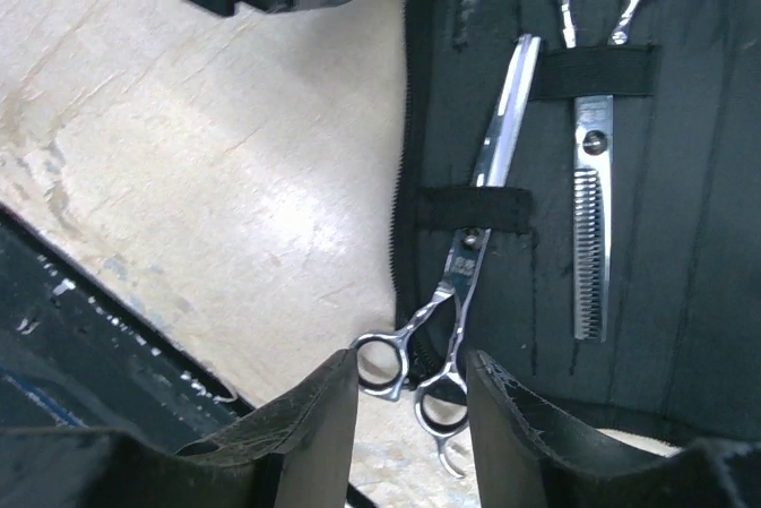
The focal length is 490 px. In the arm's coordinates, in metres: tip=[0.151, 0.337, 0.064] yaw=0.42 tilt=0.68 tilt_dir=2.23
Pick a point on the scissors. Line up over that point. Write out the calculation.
Scissors: pixel (470, 238)
Spot straight below the gripper: (435, 325)
Gap right in the picture ≈ 0.014 m
Gap up in the picture ≈ 0.036 m
Picture right, in the arm's axes = (cos(yaw), sin(yaw)) = (cos(0.42), sin(0.42)) = (0.913, 0.408)
Picture up, in the arm's axes = (-sin(yaw), cos(yaw)) = (-0.408, 0.913)
Move = gap right · picture right + gap up · picture up = 0.014 · (0.913, 0.408) + 0.036 · (-0.408, 0.913) = (-0.002, 0.039) m
Goal = tip + move = (0.151, 0.337) + (-0.002, 0.039) = (0.149, 0.376) m
Distance to move = √((-0.002)² + 0.039²) = 0.039 m
Lined up before the move (within 0.02 m)? 0.039 ≥ 0.02, so no
